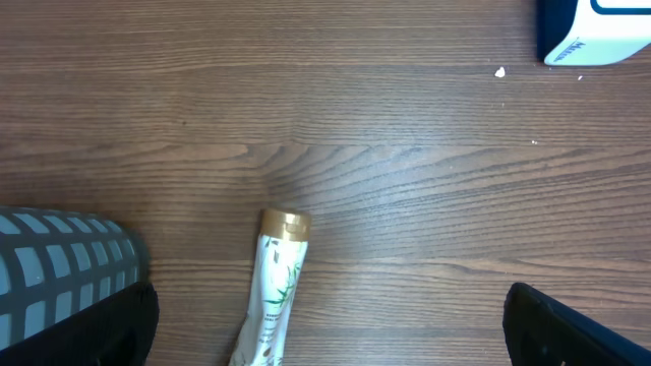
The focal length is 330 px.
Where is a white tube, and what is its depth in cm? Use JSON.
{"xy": [286, 224], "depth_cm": 30.2}
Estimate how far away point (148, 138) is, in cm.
35.1
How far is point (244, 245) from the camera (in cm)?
34.6
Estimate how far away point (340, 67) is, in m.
0.36
